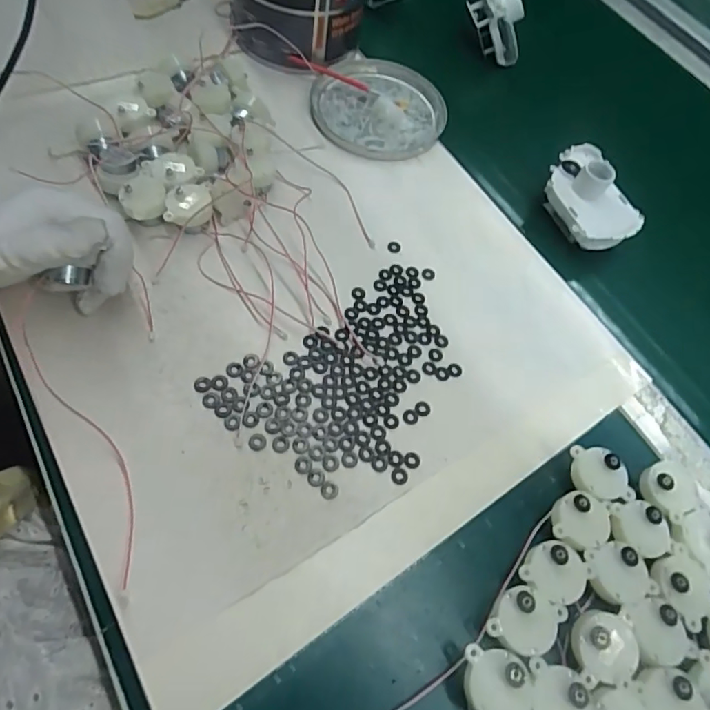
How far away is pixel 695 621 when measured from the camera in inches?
11.65

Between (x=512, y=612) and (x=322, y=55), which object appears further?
(x=322, y=55)

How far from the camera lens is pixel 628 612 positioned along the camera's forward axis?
0.29 metres

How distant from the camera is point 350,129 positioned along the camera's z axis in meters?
0.47

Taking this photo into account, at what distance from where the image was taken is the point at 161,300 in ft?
1.19

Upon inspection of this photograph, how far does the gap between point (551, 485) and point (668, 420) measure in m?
0.12

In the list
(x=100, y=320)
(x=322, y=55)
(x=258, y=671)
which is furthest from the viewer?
(x=322, y=55)

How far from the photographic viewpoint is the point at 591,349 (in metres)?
0.40

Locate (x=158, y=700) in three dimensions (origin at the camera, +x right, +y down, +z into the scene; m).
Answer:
(-0.095, 0.166, 0.273)

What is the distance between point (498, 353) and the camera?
383 millimetres

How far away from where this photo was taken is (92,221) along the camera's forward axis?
28.2 cm

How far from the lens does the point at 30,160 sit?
0.40 metres

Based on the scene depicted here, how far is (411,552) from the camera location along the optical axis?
1.035 feet

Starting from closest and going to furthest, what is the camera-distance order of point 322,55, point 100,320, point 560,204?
1. point 100,320
2. point 560,204
3. point 322,55

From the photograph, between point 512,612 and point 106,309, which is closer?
point 512,612

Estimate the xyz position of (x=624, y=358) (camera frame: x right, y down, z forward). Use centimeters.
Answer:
(21.1, 0.1, 39.2)

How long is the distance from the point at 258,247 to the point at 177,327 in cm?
8.7

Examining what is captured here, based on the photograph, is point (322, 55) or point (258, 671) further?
point (322, 55)

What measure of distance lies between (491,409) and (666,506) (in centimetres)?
12.2

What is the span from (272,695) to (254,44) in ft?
1.68

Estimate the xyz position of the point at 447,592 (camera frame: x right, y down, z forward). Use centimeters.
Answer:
(5.5, 13.6, 31.1)

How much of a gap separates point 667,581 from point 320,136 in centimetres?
42.0

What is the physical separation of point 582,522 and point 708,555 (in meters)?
0.08
